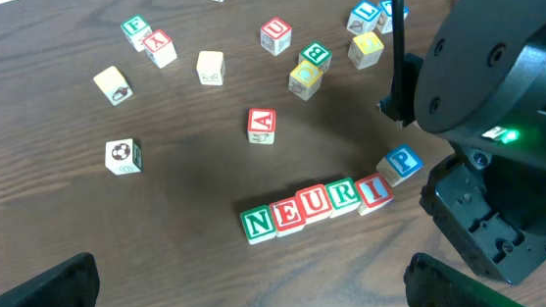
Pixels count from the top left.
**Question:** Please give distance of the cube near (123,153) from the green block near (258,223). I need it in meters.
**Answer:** 0.167

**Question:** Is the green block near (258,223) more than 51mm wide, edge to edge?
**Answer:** No.

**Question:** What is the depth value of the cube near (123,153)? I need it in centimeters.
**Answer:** 34.9

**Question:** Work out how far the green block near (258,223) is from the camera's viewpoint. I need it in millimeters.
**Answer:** 315

